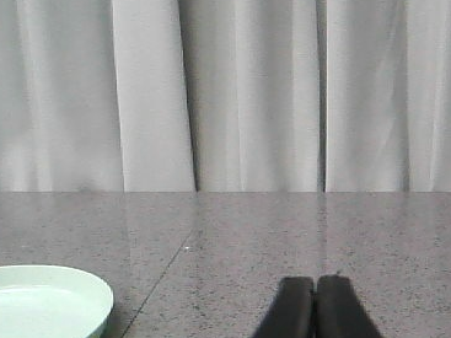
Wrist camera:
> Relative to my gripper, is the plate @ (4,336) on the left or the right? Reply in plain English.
The plate @ (4,336)? left.
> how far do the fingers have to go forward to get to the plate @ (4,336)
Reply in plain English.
About 25.0 cm, forward only.
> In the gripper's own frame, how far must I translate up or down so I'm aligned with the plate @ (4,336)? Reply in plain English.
The gripper should go 18.7 cm down.
